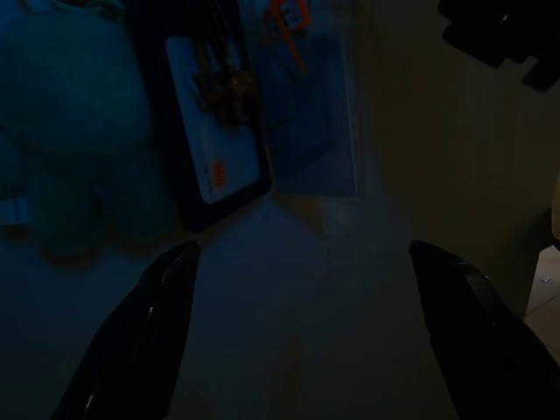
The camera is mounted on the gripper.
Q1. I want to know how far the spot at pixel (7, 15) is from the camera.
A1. Roughly 14.7 cm.

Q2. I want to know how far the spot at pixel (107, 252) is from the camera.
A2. Roughly 18.3 cm.

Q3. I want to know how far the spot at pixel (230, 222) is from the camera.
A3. Roughly 21.5 cm.

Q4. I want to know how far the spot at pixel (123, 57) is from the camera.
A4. Roughly 14.2 cm.

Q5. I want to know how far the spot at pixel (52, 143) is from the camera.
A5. Roughly 13.5 cm.

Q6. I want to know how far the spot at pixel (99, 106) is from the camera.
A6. Roughly 13.7 cm.

